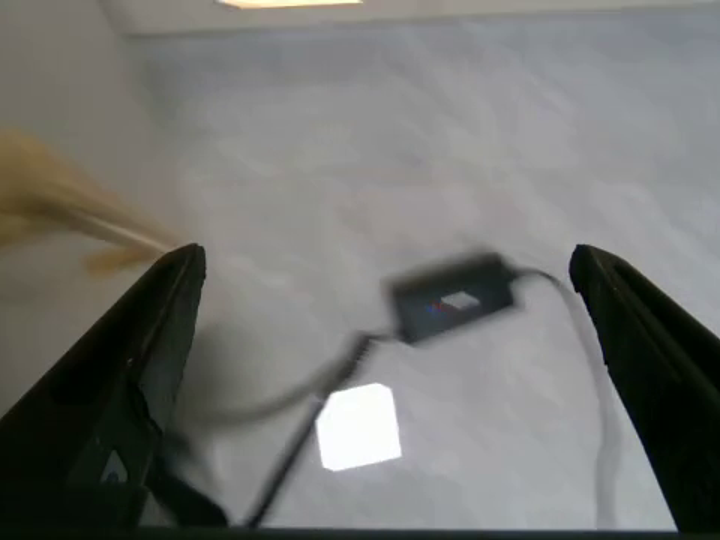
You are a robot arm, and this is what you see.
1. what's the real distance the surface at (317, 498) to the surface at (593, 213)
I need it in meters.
0.730 meters
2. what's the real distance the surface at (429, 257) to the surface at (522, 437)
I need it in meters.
0.377 meters
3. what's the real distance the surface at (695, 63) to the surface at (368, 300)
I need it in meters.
0.834 meters
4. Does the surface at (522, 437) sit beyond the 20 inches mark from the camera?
Yes
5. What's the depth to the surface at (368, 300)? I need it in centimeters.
84.3 centimeters
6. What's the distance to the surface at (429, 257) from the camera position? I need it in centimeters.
87.1 centimeters
